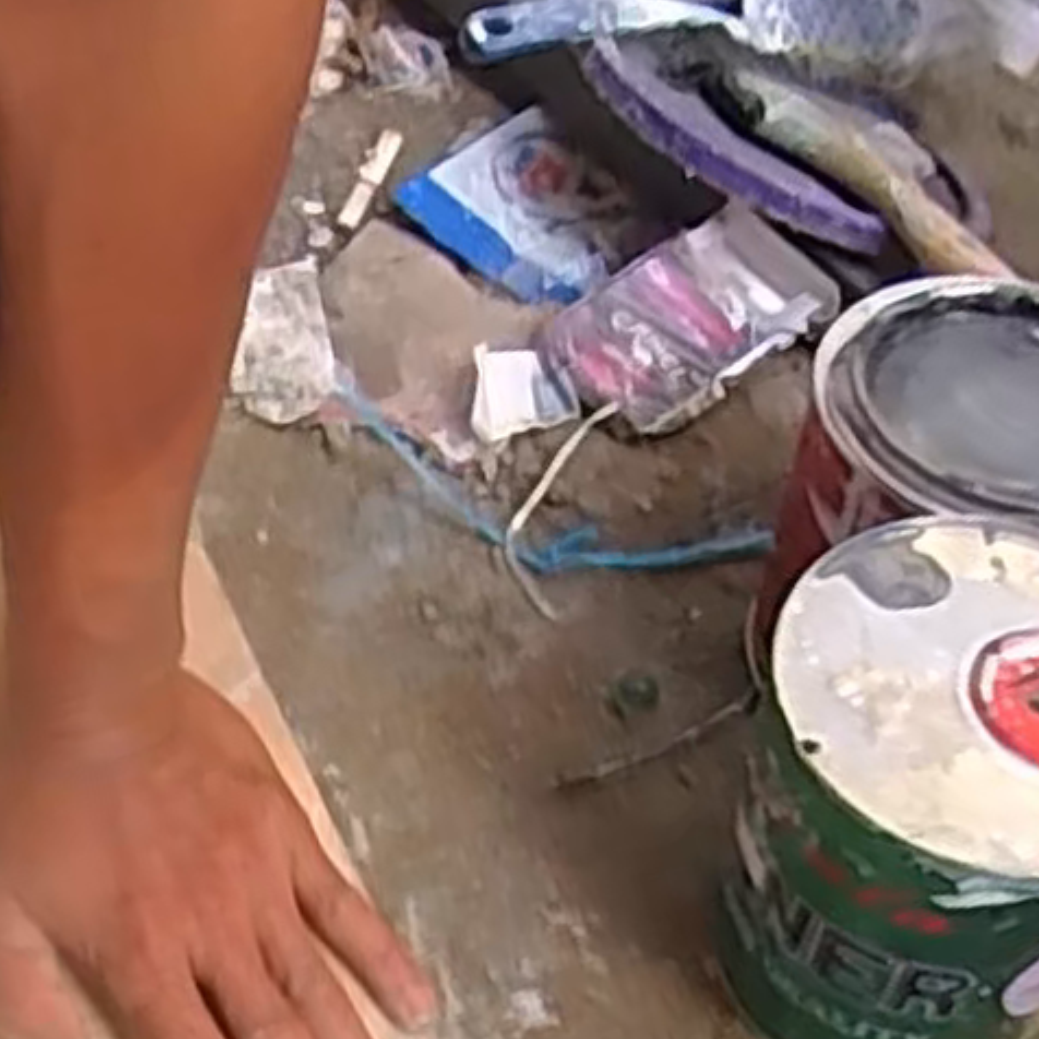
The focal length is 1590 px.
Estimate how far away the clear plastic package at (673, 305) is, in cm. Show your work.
Opposite edges: (578, 403), (794, 245)
True size ≈ 10.5 cm
Size in the image = sqrt((794 - 578)^2 + (403 - 245)^2) = 268 px
Distance from the camera = focal length * true size / size in the image = 1590 * 10.5 / 268 = 62.3 cm
